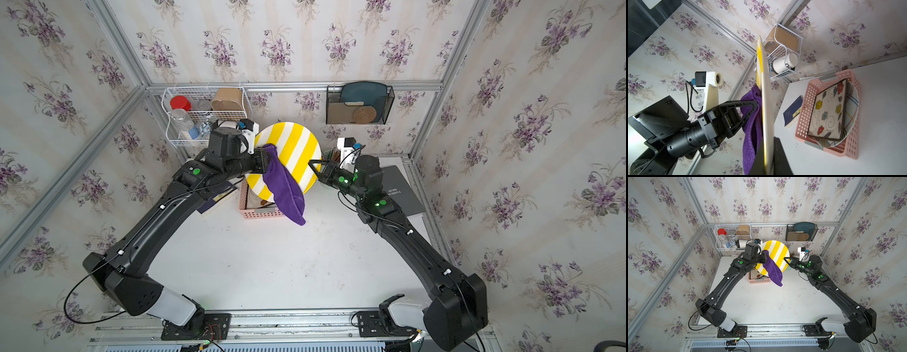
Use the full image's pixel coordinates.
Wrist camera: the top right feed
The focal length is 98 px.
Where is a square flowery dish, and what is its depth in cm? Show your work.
Location: (827, 112)
Endpoints: (824, 139), (830, 85)
Size in pixels = √((830 − 824)² + (139 − 85)²) = 54 px
True size ≈ 21.4 cm
Distance from the camera = focal length × true size / size in pixels = 98 × 21.4 / 54 = 38.8 cm
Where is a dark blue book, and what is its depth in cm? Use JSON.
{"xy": [793, 112], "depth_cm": 64.3}
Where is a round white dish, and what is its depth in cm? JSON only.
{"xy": [852, 105], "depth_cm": 30.2}
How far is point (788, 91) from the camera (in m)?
0.845
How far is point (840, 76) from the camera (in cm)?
41.0
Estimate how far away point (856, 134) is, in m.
0.320
